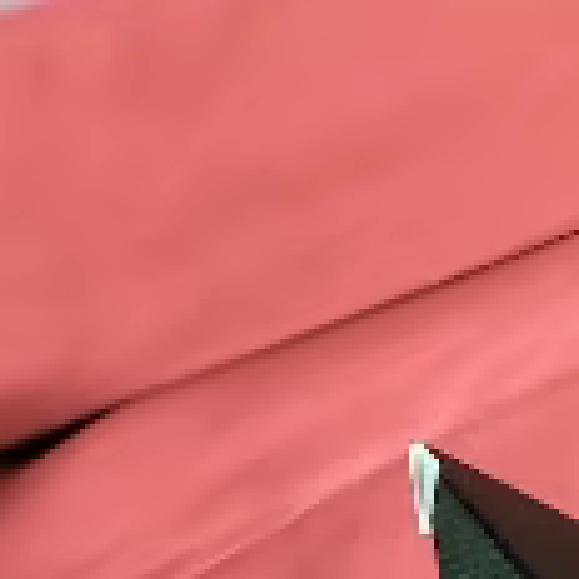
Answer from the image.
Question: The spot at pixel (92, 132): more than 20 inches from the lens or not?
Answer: No.

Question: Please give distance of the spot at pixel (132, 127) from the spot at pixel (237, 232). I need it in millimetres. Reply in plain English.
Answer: The spot at pixel (237, 232) lies at a distance from the spot at pixel (132, 127) of about 34 millimetres.

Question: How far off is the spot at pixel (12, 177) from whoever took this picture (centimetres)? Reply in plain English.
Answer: In this image, the depth of the spot at pixel (12, 177) is roughly 23.5 centimetres.

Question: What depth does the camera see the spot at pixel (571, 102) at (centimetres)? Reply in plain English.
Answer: In camera coordinates, the spot at pixel (571, 102) has a depth of 29.6 centimetres.

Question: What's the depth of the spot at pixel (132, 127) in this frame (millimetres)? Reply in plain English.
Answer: The depth of the spot at pixel (132, 127) is 245 millimetres.

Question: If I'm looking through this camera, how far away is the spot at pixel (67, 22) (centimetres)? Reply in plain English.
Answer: Looking through the camera, the spot at pixel (67, 22) is about 23.3 centimetres away.

